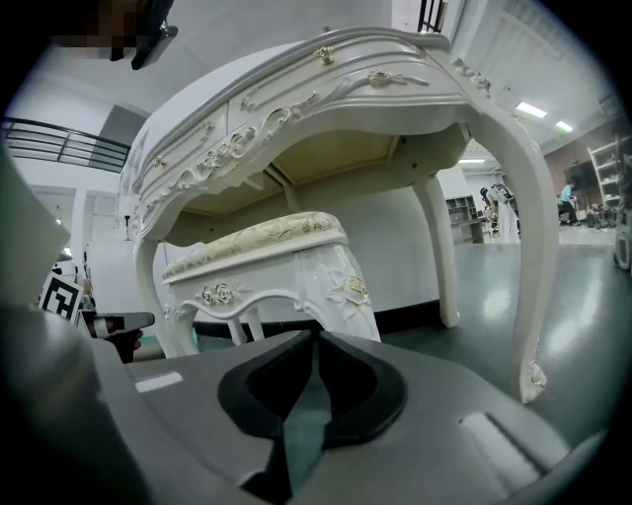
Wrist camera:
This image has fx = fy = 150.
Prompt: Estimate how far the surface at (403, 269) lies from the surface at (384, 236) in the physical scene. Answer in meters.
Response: Approx. 0.144 meters

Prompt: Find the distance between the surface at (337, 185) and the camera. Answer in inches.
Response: Approx. 18.3 inches

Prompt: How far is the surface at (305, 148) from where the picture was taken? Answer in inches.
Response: Approx. 12.2 inches

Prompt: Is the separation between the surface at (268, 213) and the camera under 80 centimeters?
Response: Yes

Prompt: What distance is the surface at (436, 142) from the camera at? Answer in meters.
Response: Approx. 0.270 meters

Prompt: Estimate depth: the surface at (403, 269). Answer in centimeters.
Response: Approx. 51.0 centimeters

